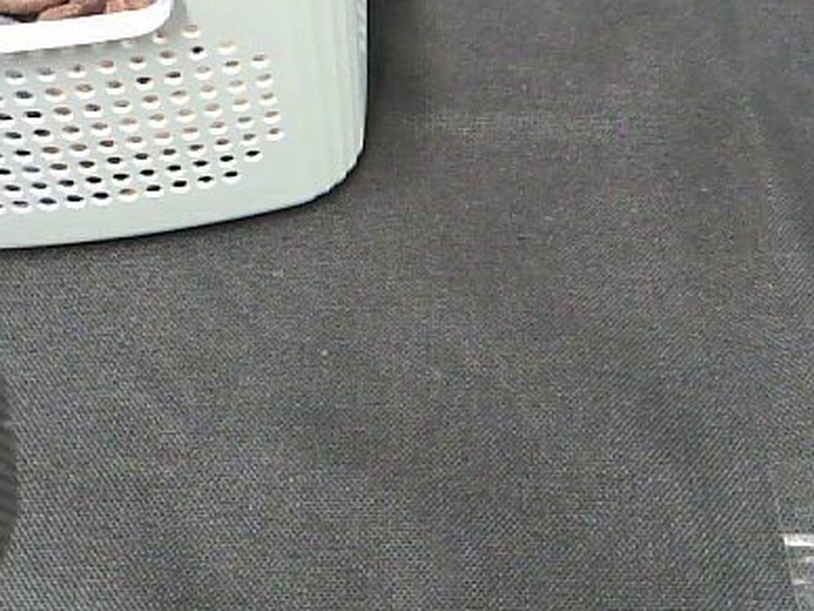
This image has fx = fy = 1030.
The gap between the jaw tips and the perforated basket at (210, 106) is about 28.3 centimetres.
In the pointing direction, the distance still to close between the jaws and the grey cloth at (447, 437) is 22.1 centimetres.
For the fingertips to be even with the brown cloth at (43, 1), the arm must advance 35.5 centimetres.
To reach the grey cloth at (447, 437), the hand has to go right.
